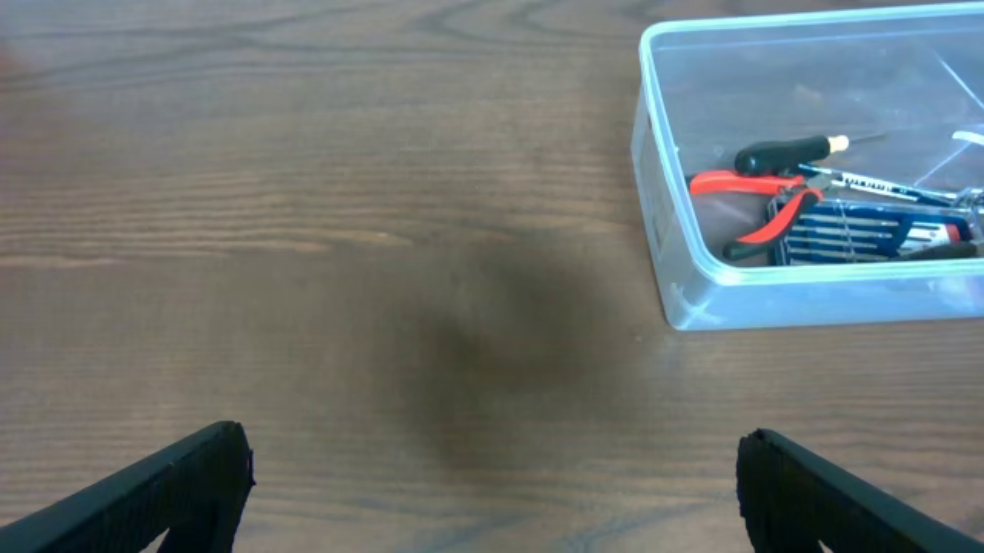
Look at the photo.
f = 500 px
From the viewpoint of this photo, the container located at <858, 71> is 347 millimeters away.
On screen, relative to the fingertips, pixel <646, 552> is lower.
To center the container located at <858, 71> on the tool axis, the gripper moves 255 millimeters right and 50 millimeters up.
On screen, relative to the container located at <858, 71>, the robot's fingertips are lower.
